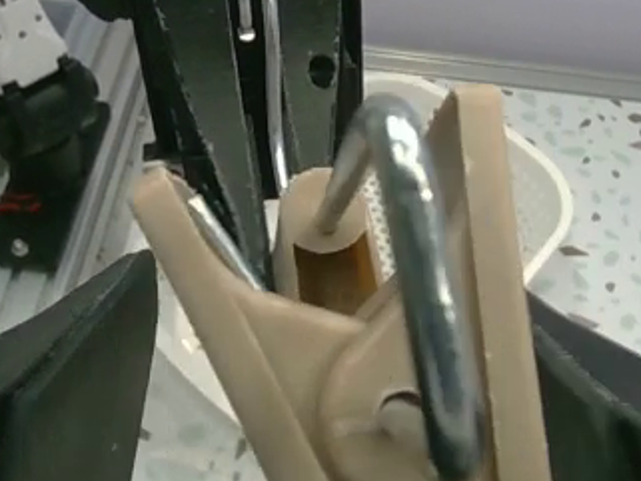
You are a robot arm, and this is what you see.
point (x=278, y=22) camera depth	217 mm
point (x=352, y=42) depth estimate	252 mm
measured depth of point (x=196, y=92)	216 mm
